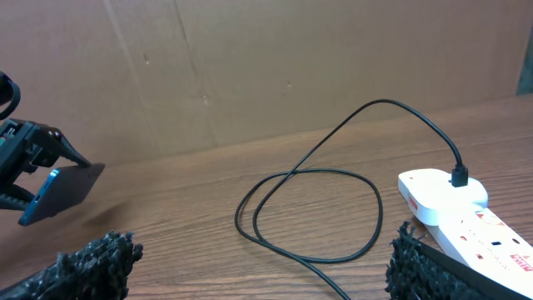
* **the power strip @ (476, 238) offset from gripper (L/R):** 205 mm to the right
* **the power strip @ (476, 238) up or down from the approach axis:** down
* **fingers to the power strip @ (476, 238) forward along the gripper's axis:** 129 mm
